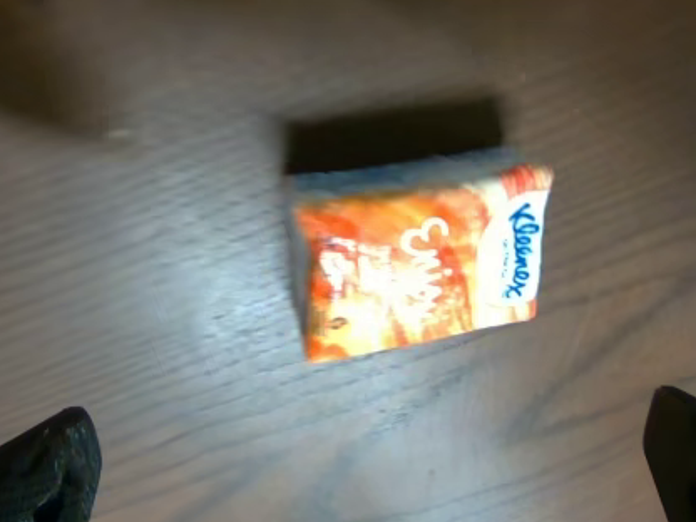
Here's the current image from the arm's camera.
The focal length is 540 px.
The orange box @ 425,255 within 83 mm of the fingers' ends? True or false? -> true
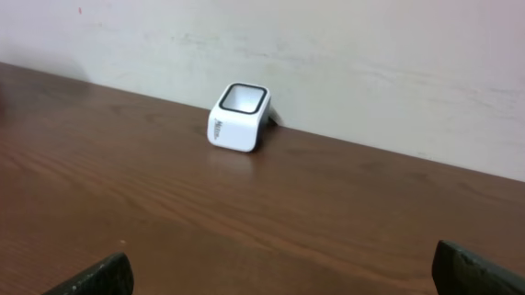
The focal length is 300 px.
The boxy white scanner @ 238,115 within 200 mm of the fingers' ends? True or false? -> false
